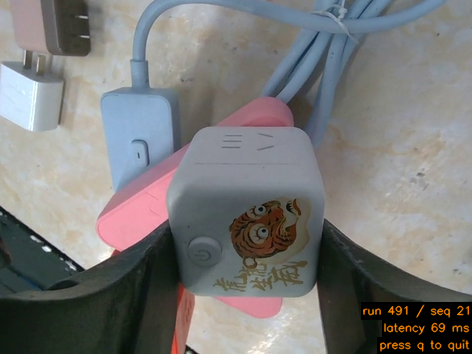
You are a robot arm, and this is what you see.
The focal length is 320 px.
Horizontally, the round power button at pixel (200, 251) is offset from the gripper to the left.
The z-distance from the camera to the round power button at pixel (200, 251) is 0.108m.
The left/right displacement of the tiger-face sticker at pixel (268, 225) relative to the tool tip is 0.007m to the right.
